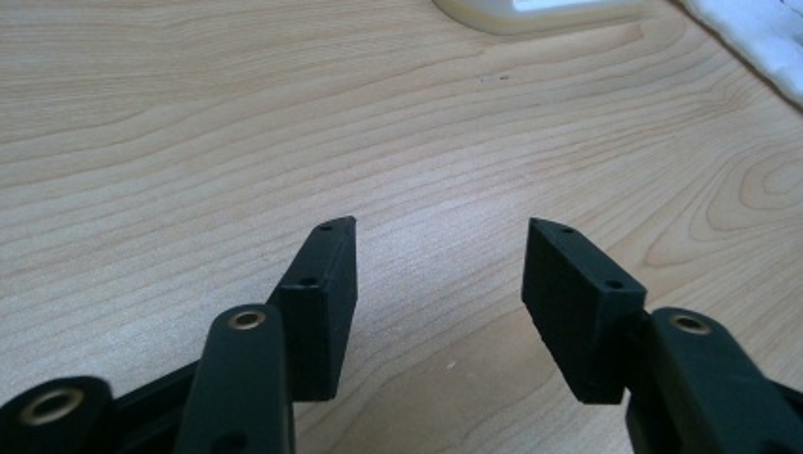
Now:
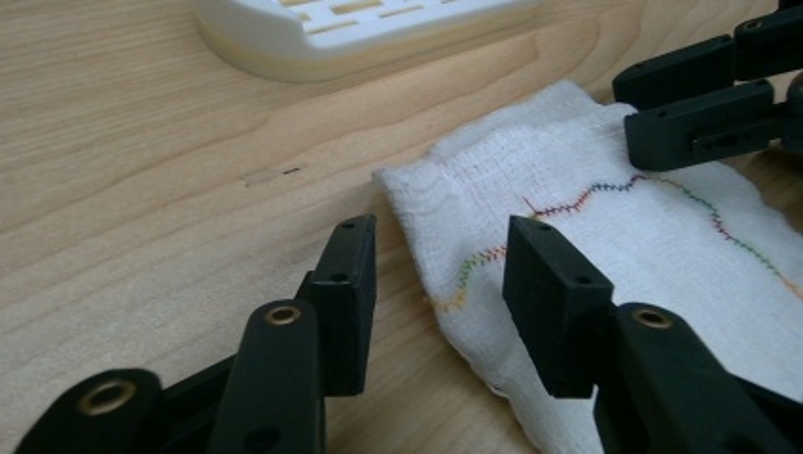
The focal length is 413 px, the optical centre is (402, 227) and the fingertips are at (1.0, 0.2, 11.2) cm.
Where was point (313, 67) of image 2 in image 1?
[508, 23]
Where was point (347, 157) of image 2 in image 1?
[533, 75]
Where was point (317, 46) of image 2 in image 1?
[516, 7]
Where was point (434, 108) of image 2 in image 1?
[580, 58]
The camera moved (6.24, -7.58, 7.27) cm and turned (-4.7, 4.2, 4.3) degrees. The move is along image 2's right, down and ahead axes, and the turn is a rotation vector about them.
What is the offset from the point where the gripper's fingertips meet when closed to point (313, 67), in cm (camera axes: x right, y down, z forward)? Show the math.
Match in image 1: (508, 23)
Lens distortion: small
With the camera's turn undone = (508, 23) rotated by (4.7, -4.2, -4.3) degrees = (463, -24)
Shift in x = 463 - 313 = 150 px
Pixels from centre = 463 - 402 = 61 px
Depth = (focal length * move right - pixels from centre * move ahead) / shift = (413 * 6.24 - 61 * 7.27) / 150 = (2577.12 - 443.47) / 150 = 2133.65 / 150 = 14.2 cm
Right of the camera = (x - centre x) * depth / focal length = (313 - 402) * 14.2 / 413 = -3.1 cm
Down from the camera = (y - centre y) * depth / focal length = (67 - 227) * 14.2 / 413 = -5.5 cm
From the fingertips = (right, down, depth) - fingertips = (-3.1, -5.5, 14.2) - (1.0, 0.2, 11.2) = (-4.1, -5.7, 3.0) cm
Is that point where the fingertips would close? no
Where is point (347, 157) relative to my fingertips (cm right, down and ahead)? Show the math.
Match in image 1: (533, 75)
Lens distortion: small
With the camera's turn undone = (533, 75) rotated by (4.7, -4.2, -4.3) degrees = (491, 30)
Shift in x = 491 - 347 = 144 px
Pixels from centre = 491 - 402 = 89 px
Depth = (focal length * move right - pixels from centre * move ahead) / shift = (413 * 6.24 - 89 * 7.27) / 144 = (2577.12 - 647.03) / 144 = 1930.09 / 144 = 13.4 cm
Right of the camera = (x - centre x) * depth / focal length = (347 - 402) * 13.4 / 413 = -1.8 cm
Down from the camera = (y - centre y) * depth / focal length = (157 - 227) * 13.4 / 413 = -2.3 cm
From the fingertips = (right, down, depth) - fingertips = (-1.8, -2.3, 13.4) - (1.0, 0.2, 11.2) = (-2.8, -2.5, 2.2) cm
Is that point where the fingertips would close? no
